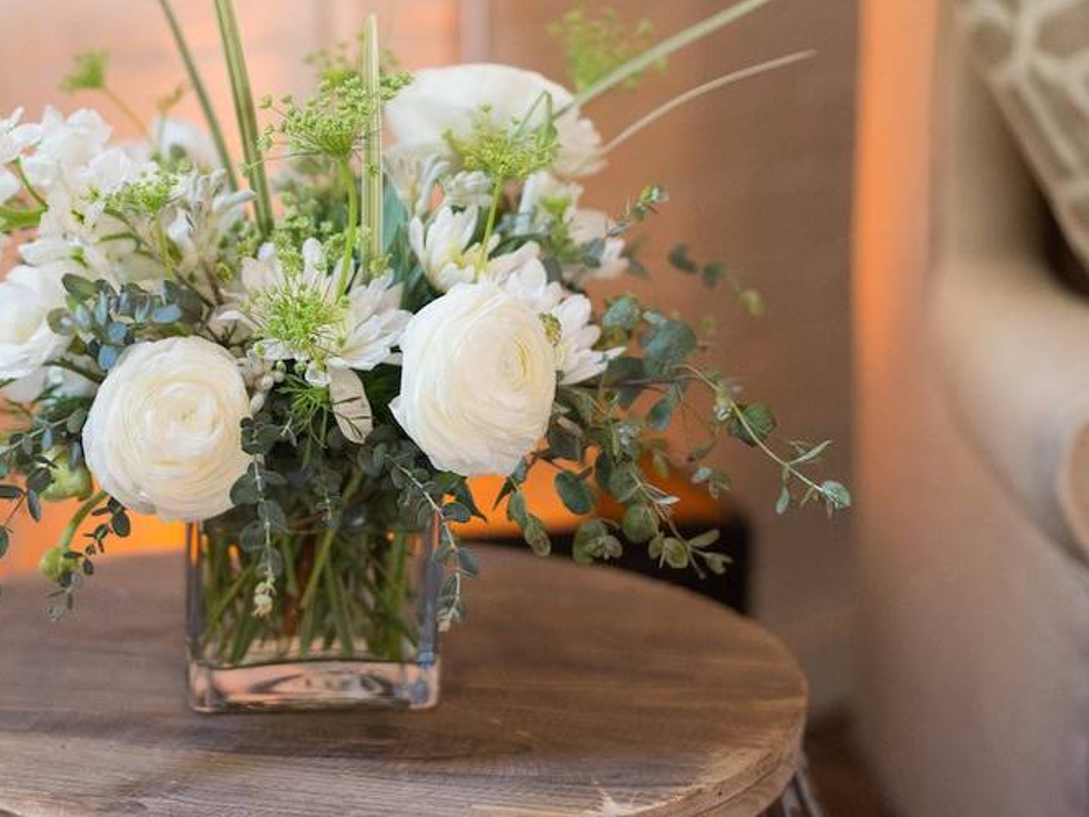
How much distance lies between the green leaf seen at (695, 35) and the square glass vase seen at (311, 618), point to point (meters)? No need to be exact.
0.3 m

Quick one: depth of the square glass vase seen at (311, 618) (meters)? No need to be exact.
1.3 m

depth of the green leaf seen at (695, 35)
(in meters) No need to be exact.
1.3 m

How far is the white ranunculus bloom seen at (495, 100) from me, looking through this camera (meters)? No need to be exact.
1.3 m

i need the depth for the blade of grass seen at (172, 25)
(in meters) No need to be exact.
1.3 m

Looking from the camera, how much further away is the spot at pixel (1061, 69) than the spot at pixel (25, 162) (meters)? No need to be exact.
0.4 m

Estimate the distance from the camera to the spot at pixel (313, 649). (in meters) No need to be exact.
1.3 m

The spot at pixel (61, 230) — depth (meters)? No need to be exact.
1.3 m

